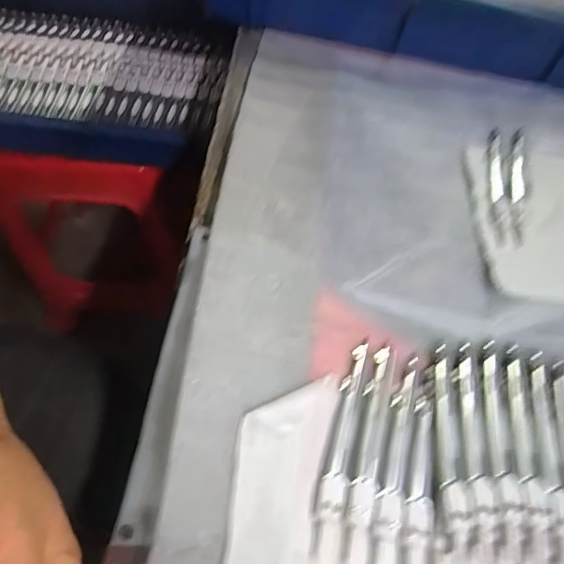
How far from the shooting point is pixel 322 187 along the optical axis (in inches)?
13.98

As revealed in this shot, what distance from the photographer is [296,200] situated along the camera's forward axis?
1.137 feet

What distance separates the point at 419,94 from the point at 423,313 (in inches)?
9.33

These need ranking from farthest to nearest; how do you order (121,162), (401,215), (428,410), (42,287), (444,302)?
1. (42,287)
2. (121,162)
3. (401,215)
4. (444,302)
5. (428,410)

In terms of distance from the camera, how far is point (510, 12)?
1.263 ft

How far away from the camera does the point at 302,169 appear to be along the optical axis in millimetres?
363

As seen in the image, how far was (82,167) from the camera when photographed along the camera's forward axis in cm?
59.0

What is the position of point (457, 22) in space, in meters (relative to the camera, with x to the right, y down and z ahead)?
(0.162, -0.240, 0.402)

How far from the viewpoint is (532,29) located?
0.393 meters

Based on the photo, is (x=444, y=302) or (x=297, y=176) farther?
(x=297, y=176)

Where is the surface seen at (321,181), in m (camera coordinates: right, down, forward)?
(0.033, -0.083, 0.358)

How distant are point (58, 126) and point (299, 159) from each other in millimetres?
321

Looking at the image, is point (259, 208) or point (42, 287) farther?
point (42, 287)

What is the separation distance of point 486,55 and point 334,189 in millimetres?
230

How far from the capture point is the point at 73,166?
1.943ft

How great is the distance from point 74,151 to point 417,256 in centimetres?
45.3

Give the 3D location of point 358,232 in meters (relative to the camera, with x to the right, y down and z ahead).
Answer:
(0.060, -0.039, 0.339)

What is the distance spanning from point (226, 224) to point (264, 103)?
0.146m

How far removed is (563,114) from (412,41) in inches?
6.39

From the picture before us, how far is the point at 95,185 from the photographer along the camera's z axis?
2.013 feet

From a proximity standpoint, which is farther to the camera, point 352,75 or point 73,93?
point 73,93

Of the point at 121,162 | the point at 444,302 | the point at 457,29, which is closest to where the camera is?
the point at 444,302

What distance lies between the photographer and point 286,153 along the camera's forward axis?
0.369m
